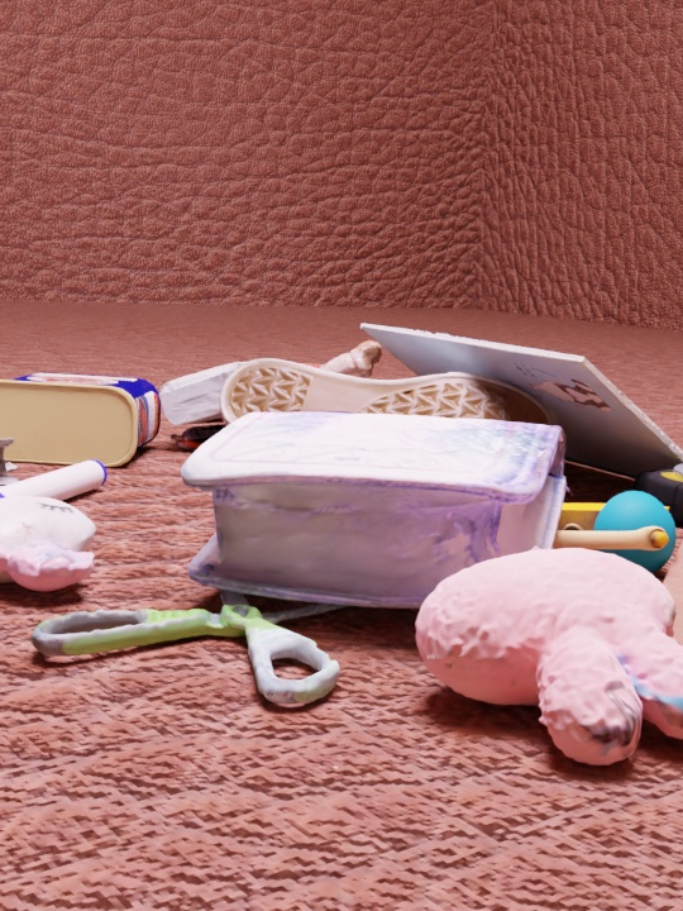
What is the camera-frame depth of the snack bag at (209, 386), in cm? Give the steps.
Opposite edges: (161, 388), (258, 360)
True span across the view ≈ 8.5 cm
Apparent span = √((258 − 161)² + (388 − 360)²) = 101 px
Focal length ≈ 1160 px
Distance = focal length × true span / apparent span = 1160 × 8.5 / 101 = 97.6 cm
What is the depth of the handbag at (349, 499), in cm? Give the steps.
Opposite edges: (181, 477), (563, 499)
True span across the view ≈ 17.5 cm
Apparent span = √((563 − 181)² + (499 − 477)²) = 383 px
Distance = focal length × true span / apparent span = 1160 × 17.5 / 383 = 53.0 cm
